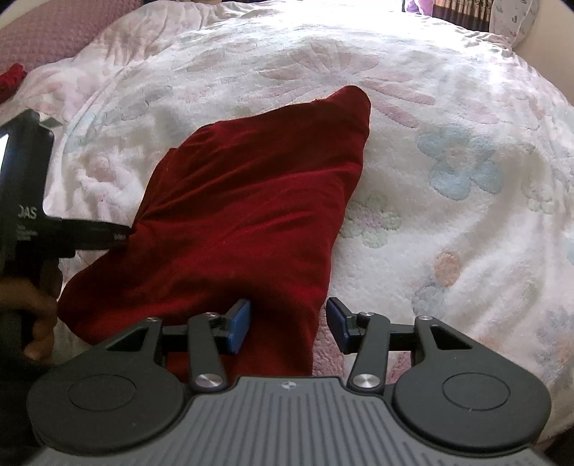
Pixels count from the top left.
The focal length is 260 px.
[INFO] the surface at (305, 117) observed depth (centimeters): 23.0
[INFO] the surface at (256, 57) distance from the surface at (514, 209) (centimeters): 54.6
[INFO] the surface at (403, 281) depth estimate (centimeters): 20.0
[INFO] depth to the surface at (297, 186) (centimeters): 19.8
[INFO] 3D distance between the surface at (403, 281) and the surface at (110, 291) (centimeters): 22.8
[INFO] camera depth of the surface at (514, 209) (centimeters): 22.0
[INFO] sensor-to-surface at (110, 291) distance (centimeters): 16.2
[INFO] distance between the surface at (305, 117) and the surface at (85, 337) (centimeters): 26.3
